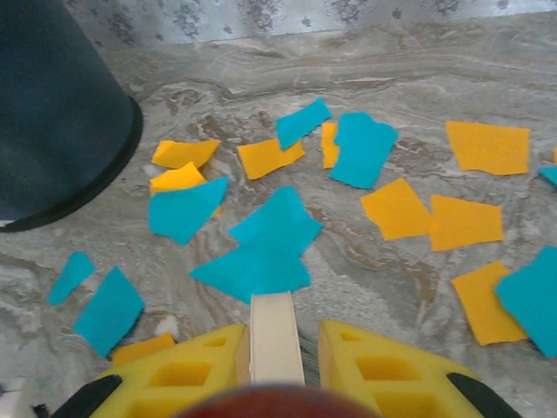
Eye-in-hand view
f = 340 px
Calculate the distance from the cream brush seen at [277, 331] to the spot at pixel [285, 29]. Best guess: 47.3 cm.
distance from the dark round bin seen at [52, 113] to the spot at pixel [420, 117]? Roughly 35.4 cm in a straight line.
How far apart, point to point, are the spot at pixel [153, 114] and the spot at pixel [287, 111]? That's roughly 17.9 cm.
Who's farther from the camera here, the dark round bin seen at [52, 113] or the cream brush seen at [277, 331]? That's the dark round bin.
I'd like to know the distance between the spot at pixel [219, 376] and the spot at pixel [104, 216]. Roughly 33.5 cm in a straight line.
